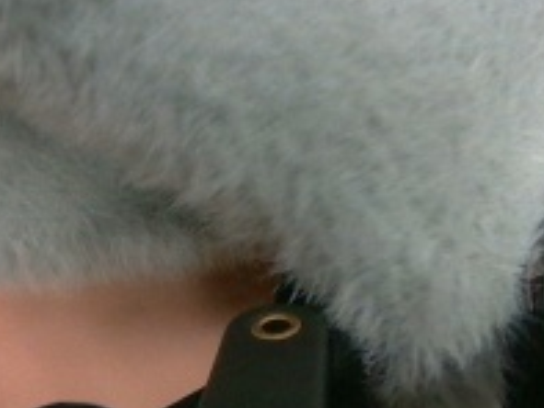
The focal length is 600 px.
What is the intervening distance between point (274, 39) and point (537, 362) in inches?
2.19

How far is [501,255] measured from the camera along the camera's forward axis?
0.08 meters

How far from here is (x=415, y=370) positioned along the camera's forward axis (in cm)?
8.0

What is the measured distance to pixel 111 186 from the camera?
4.59 inches

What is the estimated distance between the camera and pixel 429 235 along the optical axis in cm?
7.9

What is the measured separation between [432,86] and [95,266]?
0.07 metres

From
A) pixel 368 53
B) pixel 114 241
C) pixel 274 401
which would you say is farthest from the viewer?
pixel 114 241

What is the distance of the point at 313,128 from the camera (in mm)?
81

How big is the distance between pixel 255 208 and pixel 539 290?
4.0cm

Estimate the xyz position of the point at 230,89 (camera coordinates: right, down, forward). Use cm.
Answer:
(-0.5, -1.5, 8.2)

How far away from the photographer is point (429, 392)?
0.265ft

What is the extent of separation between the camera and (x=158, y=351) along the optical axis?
0.400 feet

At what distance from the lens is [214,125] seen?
8.3cm

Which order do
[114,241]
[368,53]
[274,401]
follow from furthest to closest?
[114,241]
[368,53]
[274,401]

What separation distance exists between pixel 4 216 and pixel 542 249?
8.9 cm

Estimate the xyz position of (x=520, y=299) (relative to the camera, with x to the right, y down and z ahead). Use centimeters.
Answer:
(3.4, 1.3, 7.7)

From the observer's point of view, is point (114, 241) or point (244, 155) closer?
point (244, 155)

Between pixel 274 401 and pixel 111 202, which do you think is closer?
pixel 274 401

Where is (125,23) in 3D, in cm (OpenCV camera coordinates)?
(-1.9, -2.4, 8.4)

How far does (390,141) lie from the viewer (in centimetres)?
8.0

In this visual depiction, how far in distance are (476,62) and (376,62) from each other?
0.051 feet

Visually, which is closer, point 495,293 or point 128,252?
point 495,293

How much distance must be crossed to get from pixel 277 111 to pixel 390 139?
0.051ft
